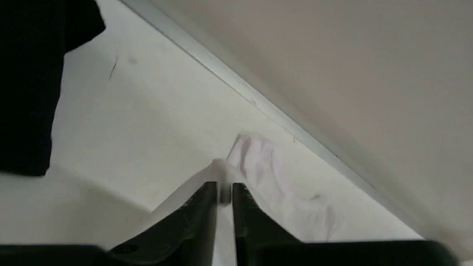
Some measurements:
Input: If you want to line up with the black garment at <35, 7>, is it a left or a right move?
Output: left
Input: In gripper-forward terms, how far away is the black garment at <35, 7> from the tips?
Output: 115 mm
